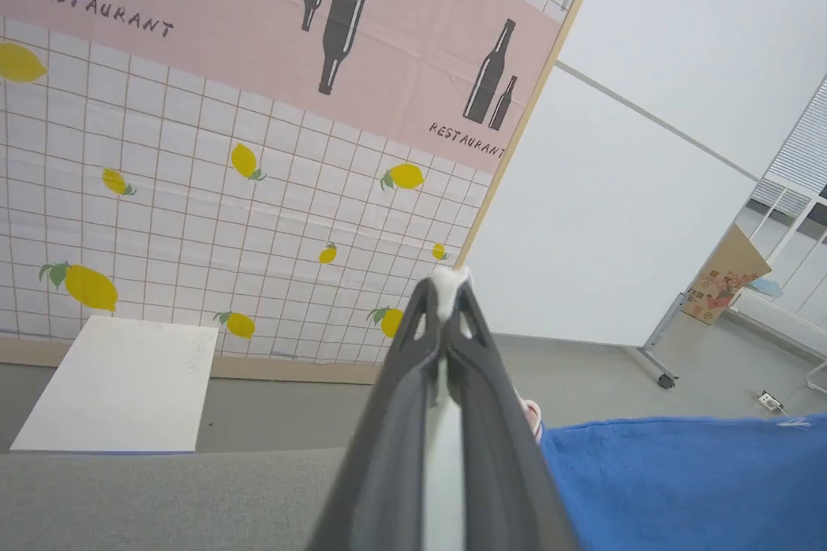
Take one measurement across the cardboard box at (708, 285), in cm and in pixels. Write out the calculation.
True size: about 52.2 cm
Opposite edges: (682, 310), (753, 245)
Size in pixels = sqrt((753 - 682)^2 + (310 - 245)^2) = 96 px
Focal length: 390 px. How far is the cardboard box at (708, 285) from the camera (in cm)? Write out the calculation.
Depth = focal length * true size / size in pixels = 390 * 52.2 / 96 = 212.1 cm
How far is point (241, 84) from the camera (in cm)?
54.0
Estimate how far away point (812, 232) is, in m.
2.10
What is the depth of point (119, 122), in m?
0.52
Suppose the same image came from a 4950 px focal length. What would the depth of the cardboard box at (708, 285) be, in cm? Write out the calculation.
Depth = focal length * true size / size in pixels = 4950 * 52.2 / 96 = 2691.6 cm
